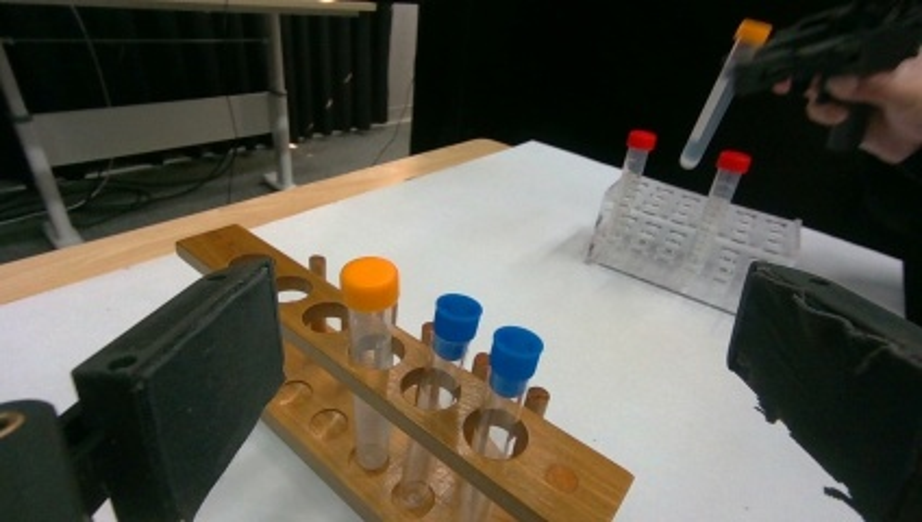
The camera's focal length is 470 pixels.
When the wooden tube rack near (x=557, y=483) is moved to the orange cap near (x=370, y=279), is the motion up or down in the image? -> Up.
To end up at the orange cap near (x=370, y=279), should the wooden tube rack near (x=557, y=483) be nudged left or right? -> Left.
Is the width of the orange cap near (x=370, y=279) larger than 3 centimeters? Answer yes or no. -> No.
